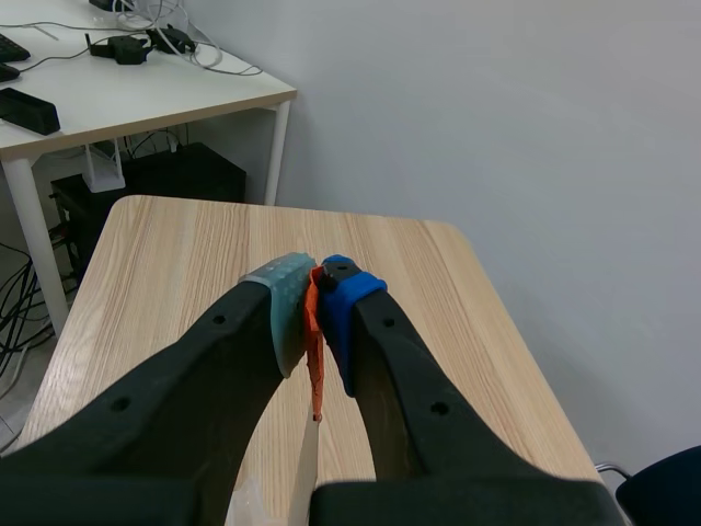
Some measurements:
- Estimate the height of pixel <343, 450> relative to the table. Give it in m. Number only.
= 0.000
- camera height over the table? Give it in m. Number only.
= 0.436
